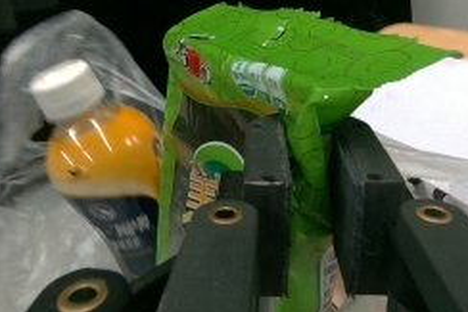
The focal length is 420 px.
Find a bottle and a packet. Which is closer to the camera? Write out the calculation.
Bottle: at (102, 156), depth: about 20.8 cm
Packet: at (280, 62), depth: about 10.8 cm
Comparison: 10.8 < 20.8
Answer: packet
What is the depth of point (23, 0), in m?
0.248
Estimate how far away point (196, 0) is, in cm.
128.1
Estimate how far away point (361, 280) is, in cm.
8.1
